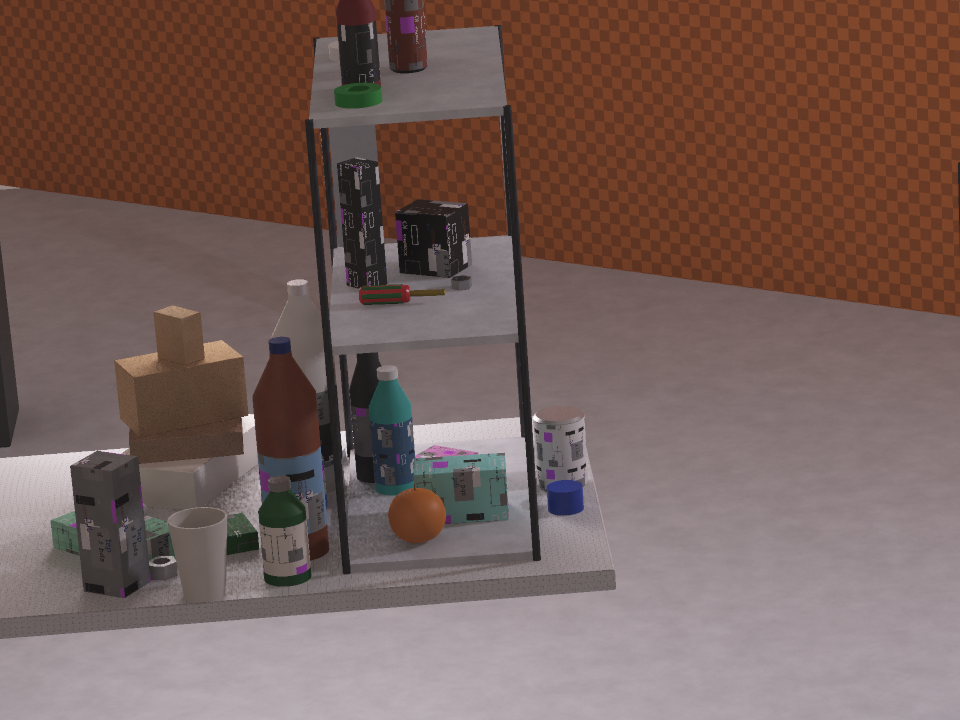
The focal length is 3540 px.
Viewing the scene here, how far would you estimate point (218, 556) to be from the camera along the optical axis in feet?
15.666

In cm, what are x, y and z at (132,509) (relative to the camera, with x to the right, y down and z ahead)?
(-47.3, 20.3, 481.7)

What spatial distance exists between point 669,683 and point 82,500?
156.8 cm

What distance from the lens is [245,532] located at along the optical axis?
195.06 inches

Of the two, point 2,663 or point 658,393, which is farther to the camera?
point 658,393

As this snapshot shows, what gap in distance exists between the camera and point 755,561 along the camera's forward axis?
656.7 centimetres

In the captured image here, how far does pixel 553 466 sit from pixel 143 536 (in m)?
0.620

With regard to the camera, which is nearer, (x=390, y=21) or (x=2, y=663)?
(x=390, y=21)

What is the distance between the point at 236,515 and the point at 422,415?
246.3 centimetres

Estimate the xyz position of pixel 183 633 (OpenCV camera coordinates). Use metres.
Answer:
(-0.538, 0.496, 6.419)

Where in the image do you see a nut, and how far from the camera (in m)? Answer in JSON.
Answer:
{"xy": [163, 567], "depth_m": 4.871}

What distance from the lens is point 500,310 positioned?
4858mm

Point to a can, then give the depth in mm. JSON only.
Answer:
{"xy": [560, 445], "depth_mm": 5071}

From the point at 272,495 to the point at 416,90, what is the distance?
1.910ft

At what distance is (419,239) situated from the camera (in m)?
5.022

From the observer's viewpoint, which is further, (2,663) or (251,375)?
(251,375)

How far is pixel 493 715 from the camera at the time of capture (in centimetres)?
598.5

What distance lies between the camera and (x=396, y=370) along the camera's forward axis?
16.618 feet

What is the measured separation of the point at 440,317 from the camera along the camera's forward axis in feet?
15.899
